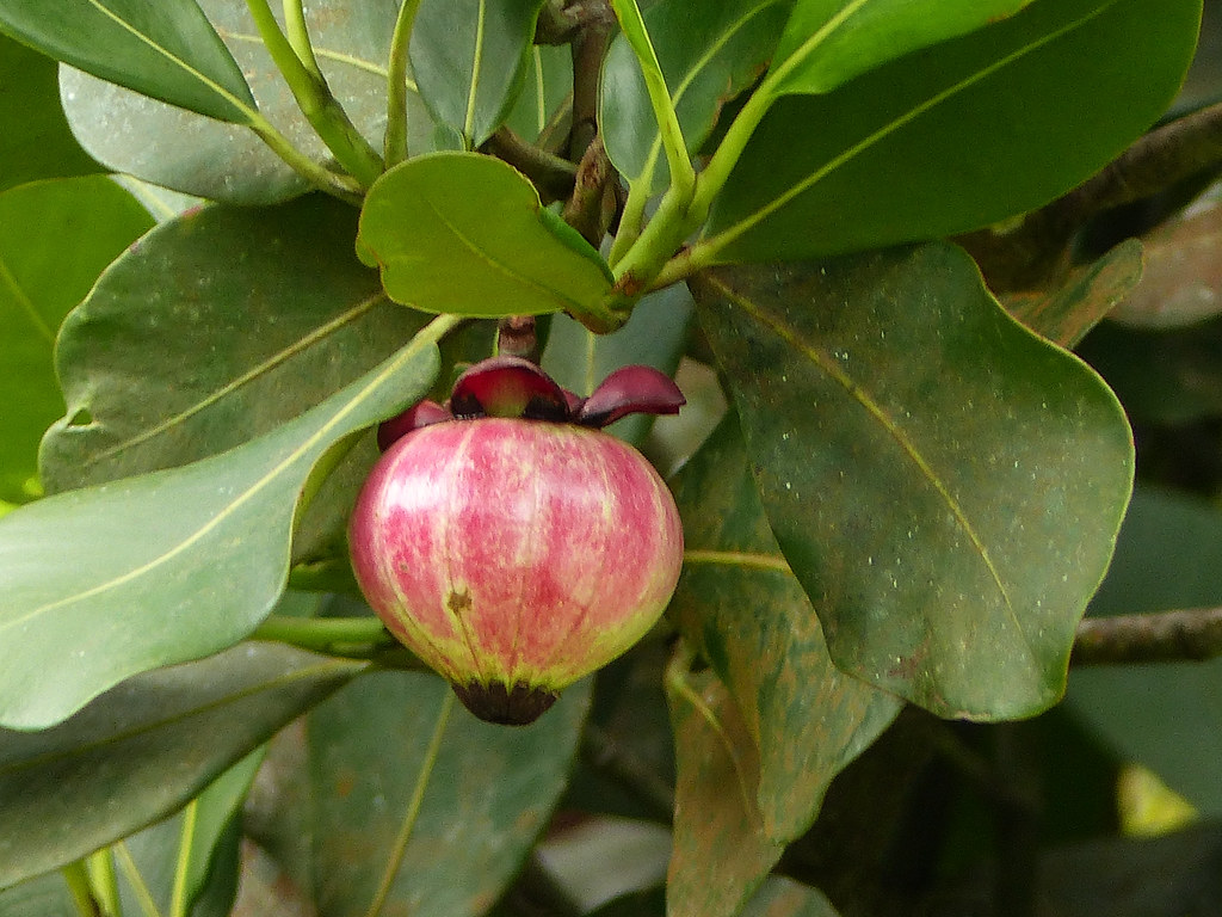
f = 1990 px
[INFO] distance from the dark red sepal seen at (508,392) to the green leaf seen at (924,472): 7.8 centimetres
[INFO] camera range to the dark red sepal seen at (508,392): 35.9 centimetres
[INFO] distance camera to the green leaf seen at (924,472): 36.8 centimetres
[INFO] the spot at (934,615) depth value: 36.3 centimetres
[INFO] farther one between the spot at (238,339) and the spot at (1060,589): the spot at (238,339)
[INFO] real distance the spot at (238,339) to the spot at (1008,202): 15.6 centimetres
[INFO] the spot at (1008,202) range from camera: 36.5 centimetres
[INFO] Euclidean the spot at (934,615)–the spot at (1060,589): 2.6 centimetres
